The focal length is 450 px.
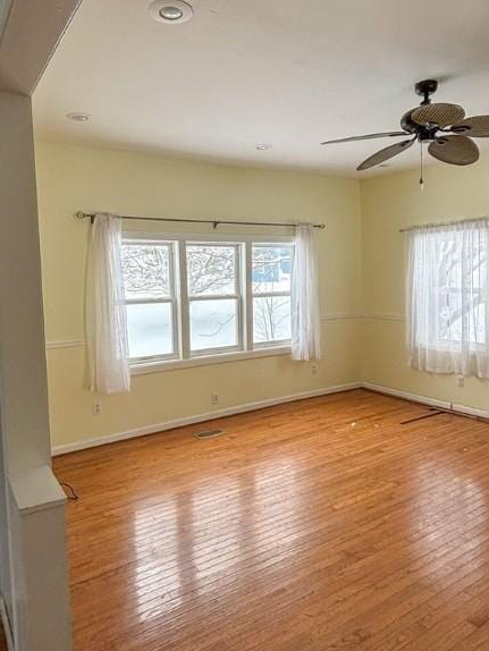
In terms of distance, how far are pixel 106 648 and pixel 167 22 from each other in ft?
8.74

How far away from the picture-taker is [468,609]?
2099 millimetres

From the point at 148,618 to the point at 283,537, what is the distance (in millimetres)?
900

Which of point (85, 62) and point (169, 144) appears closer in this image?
point (85, 62)

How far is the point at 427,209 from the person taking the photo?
4965 mm

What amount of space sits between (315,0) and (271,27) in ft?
0.88

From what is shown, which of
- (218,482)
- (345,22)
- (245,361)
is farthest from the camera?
(245,361)

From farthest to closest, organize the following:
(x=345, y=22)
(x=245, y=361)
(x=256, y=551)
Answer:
(x=245, y=361) > (x=256, y=551) > (x=345, y=22)

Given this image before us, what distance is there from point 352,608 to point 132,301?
304 cm

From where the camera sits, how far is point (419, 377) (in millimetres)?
5282

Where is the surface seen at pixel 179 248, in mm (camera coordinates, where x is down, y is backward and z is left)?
(-760, -4440, 639)

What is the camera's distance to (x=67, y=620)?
1.40m

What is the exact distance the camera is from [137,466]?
368 centimetres

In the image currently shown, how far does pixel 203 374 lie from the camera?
4.72m

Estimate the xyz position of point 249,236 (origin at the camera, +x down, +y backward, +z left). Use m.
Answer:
(-0.97, -4.89, -0.05)

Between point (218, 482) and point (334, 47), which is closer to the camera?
point (334, 47)

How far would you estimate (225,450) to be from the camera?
3987 millimetres

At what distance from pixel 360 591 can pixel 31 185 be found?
226cm

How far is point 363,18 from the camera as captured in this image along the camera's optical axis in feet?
6.50

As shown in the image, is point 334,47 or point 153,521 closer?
point 334,47

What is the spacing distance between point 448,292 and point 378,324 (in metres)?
1.14

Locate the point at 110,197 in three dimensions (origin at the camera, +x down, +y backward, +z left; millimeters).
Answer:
(-1152, -4021, 1206)

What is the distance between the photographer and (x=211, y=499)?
3.13 m
